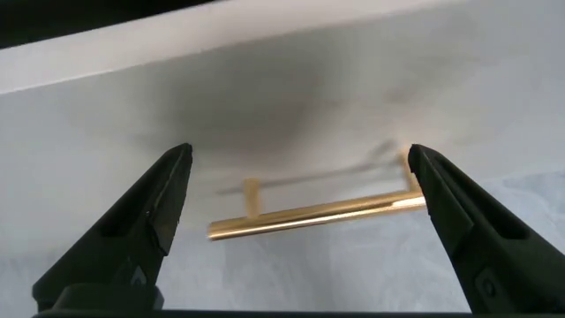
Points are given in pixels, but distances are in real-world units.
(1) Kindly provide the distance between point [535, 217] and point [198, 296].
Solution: 69.2cm.
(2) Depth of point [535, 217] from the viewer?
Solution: 54.4cm.
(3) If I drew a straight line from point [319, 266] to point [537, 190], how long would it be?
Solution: 45.5cm.
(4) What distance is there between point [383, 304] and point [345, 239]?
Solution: 13.5cm.
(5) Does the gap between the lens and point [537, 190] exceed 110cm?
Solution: No.
